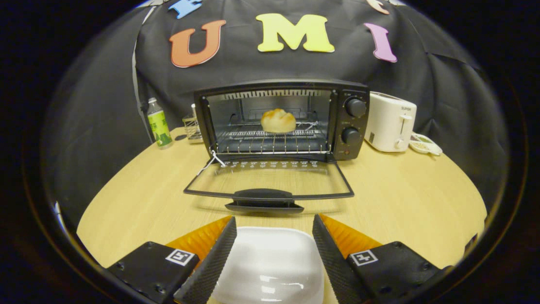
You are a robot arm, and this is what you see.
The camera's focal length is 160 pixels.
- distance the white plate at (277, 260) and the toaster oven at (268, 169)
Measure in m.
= 0.210
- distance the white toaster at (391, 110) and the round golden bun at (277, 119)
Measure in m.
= 0.289
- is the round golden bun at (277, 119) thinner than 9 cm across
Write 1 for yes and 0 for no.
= 1
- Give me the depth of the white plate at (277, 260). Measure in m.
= 0.149
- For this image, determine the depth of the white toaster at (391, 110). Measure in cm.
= 29.1
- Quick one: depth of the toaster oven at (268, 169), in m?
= 0.325
